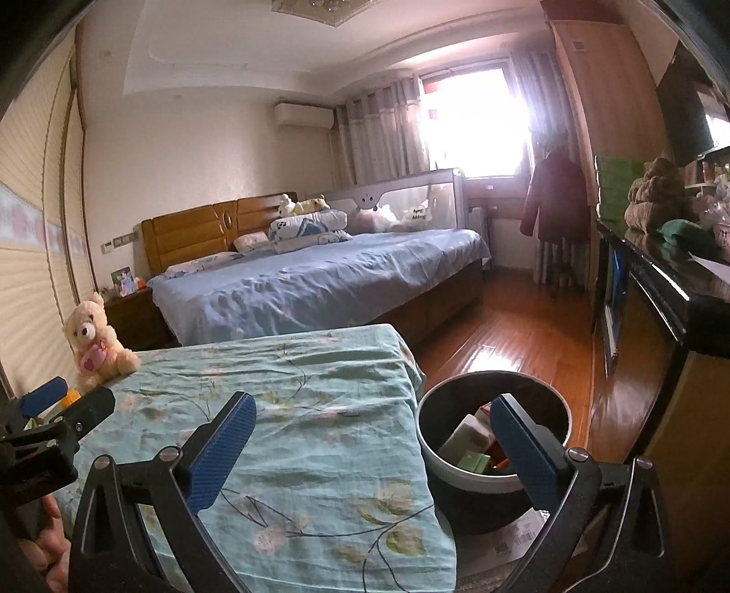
closest to cam between the point at (576, 253) and the point at (552, 468)?
Answer: The point at (552, 468)
the point at (526, 327) further from lens than the point at (454, 142)
Answer: No
how far away is the point at (185, 387) from the teal floral cloth @ (297, 438)
Answer: 26.7 cm
